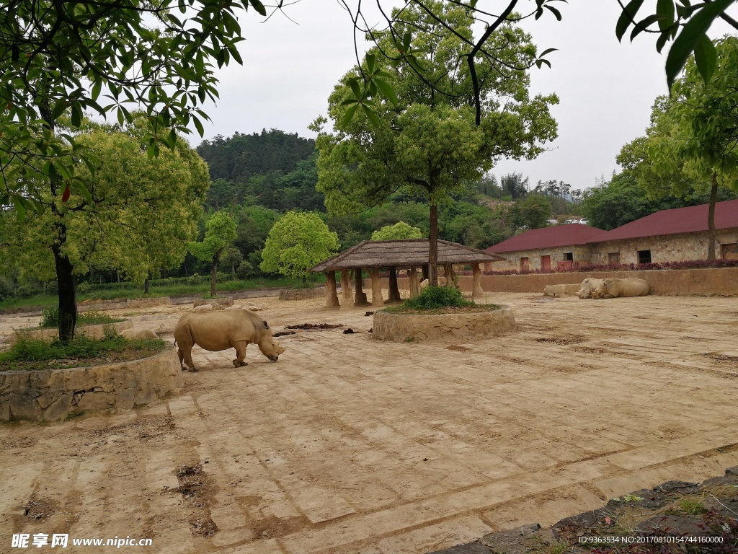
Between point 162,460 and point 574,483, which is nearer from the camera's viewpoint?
point 574,483

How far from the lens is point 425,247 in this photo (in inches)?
1016

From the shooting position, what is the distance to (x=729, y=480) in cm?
284

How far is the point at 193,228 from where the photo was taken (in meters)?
12.1

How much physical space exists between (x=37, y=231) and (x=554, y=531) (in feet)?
27.5

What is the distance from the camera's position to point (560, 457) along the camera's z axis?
157 inches

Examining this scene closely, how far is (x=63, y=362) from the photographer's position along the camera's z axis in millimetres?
6457

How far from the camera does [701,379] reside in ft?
20.4

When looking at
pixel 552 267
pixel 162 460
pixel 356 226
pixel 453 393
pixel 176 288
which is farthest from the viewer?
pixel 356 226

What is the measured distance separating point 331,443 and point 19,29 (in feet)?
12.8

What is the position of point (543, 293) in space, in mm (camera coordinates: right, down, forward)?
(8719, 845, 25031)

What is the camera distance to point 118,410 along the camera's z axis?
6215mm

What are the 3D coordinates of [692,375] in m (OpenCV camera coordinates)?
(4.16, 1.27, 6.45)

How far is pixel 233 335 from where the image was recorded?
29.7 ft

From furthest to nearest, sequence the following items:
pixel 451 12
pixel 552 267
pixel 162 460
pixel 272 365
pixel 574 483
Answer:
1. pixel 552 267
2. pixel 451 12
3. pixel 272 365
4. pixel 162 460
5. pixel 574 483

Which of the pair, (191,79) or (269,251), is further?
(269,251)

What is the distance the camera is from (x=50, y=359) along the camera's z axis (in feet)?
21.7

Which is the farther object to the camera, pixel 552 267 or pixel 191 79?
pixel 552 267

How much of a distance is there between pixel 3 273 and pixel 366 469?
10846mm

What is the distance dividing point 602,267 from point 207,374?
23400mm

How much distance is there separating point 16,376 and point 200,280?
4148 centimetres

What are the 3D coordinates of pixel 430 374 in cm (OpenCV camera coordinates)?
(93, 148, 760)

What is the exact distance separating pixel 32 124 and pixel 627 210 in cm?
4312
